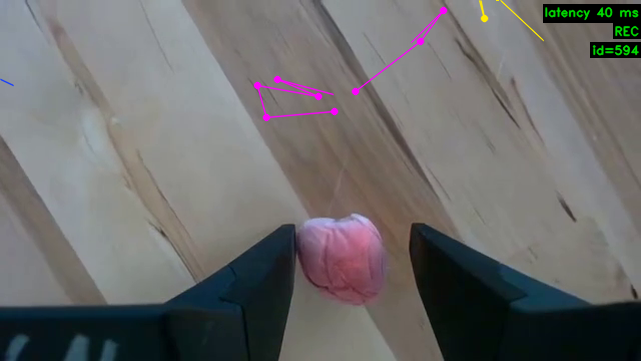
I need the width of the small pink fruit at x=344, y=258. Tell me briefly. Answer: I'd say 0.029 meters.
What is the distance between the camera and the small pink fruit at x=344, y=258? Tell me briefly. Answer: The depth is 0.108 meters.
